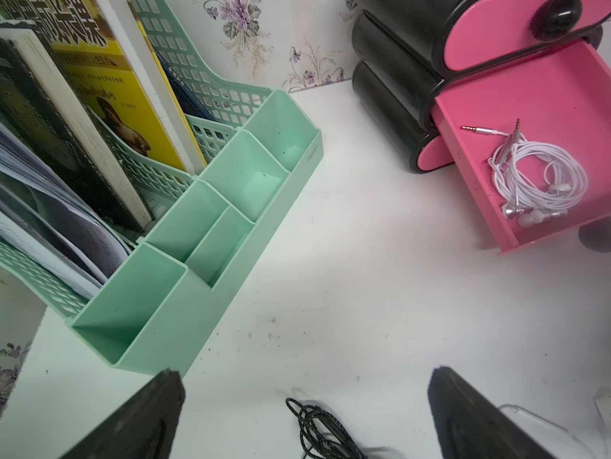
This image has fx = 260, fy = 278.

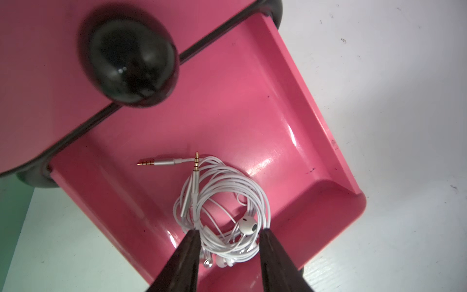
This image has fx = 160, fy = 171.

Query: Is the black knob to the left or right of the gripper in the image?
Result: left
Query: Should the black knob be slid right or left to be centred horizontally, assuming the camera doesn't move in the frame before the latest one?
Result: left
